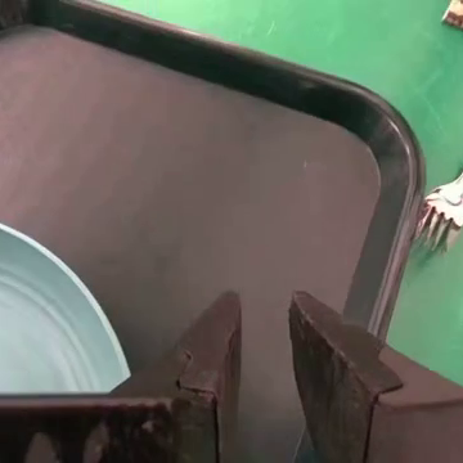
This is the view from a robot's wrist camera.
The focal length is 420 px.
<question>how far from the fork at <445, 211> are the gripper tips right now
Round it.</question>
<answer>I'd put it at 20 cm.</answer>
